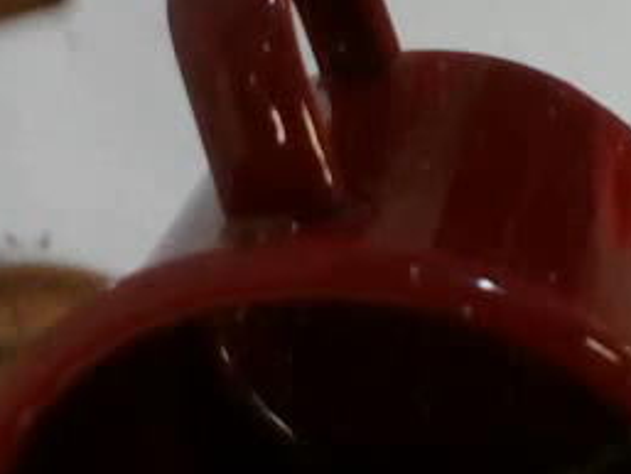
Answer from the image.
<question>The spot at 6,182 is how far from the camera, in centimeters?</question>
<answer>I'd estimate 54.0 centimeters.</answer>
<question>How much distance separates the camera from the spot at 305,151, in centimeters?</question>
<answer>The spot at 305,151 sits about 13.5 centimeters away.</answer>
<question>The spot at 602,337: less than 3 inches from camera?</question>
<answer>No</answer>
